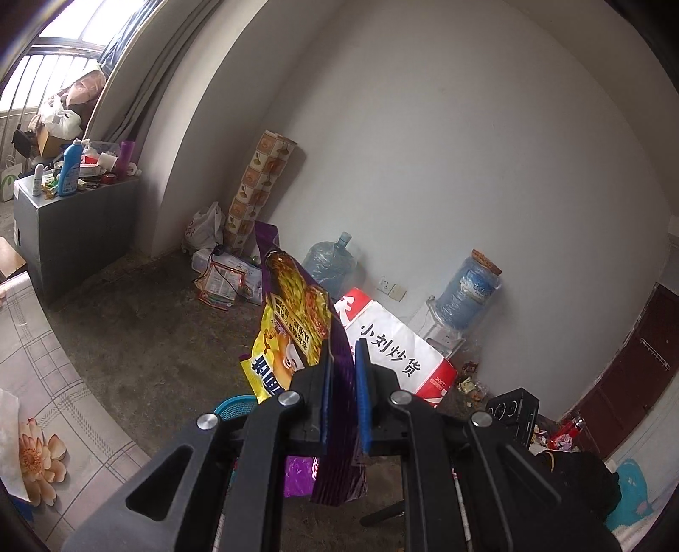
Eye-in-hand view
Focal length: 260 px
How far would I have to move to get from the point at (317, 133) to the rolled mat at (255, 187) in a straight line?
~1.5 feet.
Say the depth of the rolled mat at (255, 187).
~4.0 feet.
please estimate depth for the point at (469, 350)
~5.3 feet.
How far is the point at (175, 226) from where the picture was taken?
~3.6 feet.
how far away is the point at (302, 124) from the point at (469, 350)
~5.9 feet.
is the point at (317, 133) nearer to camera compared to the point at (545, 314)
Yep.
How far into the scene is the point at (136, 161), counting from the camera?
~2.8 feet.
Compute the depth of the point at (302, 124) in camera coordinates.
~4.1 feet.
